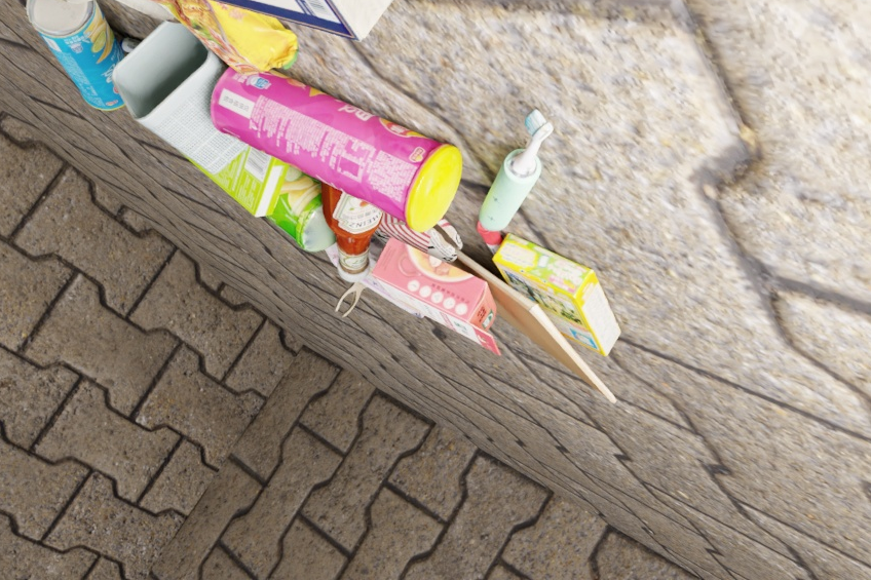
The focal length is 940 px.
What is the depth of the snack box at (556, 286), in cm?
85.5
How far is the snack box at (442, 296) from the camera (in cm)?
90.6
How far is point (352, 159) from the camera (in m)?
0.73
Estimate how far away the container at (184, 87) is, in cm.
86.4
